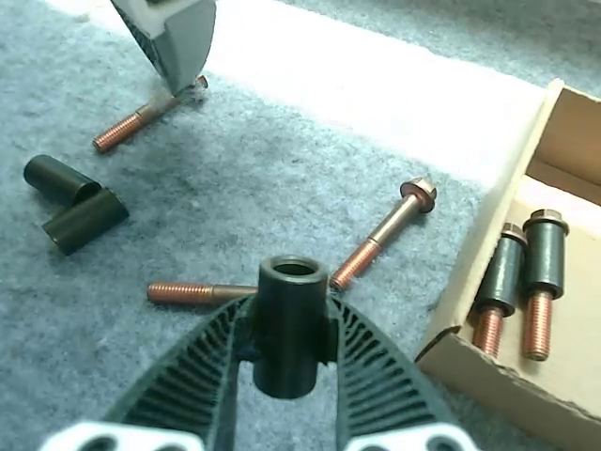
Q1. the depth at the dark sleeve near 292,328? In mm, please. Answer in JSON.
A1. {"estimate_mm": 112}

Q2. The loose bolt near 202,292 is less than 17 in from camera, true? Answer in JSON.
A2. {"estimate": true}

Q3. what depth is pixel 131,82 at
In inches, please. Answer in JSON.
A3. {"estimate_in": 10.6}

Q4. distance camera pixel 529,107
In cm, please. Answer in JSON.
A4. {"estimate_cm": 27.9}

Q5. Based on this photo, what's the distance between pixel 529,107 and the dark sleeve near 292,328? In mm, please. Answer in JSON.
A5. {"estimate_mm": 247}

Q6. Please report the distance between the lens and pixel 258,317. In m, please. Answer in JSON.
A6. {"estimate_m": 0.116}

